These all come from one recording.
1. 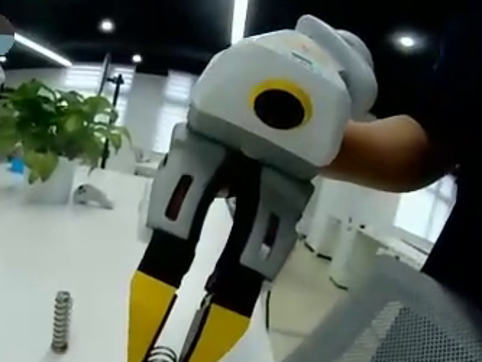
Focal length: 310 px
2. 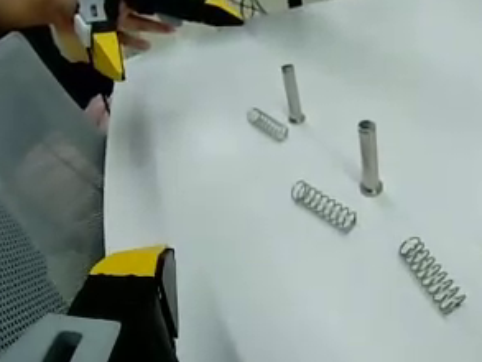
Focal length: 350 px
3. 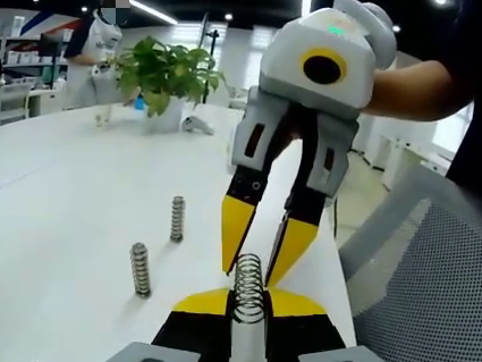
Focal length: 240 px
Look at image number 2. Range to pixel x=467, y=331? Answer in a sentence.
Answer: The depth of pixel x=467, y=331 is 14.3 centimeters.
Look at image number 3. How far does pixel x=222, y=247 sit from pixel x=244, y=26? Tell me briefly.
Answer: Straight-line distance, pixel x=244, y=26 to pixel x=222, y=247: 514.8 centimeters.
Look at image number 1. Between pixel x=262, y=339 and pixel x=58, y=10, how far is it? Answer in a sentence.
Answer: distance from pixel x=58, y=10 to pixel x=262, y=339 is roughly 465.3 centimeters
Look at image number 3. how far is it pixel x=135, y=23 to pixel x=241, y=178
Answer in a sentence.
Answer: As the crow flies, pixel x=135, y=23 to pixel x=241, y=178 is 580.1 centimeters.
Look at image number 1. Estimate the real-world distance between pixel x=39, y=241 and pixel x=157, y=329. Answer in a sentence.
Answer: The vector from pixel x=39, y=241 to pixel x=157, y=329 has a length of 42.6 centimeters.
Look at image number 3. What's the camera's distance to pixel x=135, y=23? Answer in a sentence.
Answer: In camera coordinates, pixel x=135, y=23 has a depth of 411.8 centimeters.
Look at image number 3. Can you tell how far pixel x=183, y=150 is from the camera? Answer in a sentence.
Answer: The estimated depth of pixel x=183, y=150 from the camera is 63.0 centimeters.
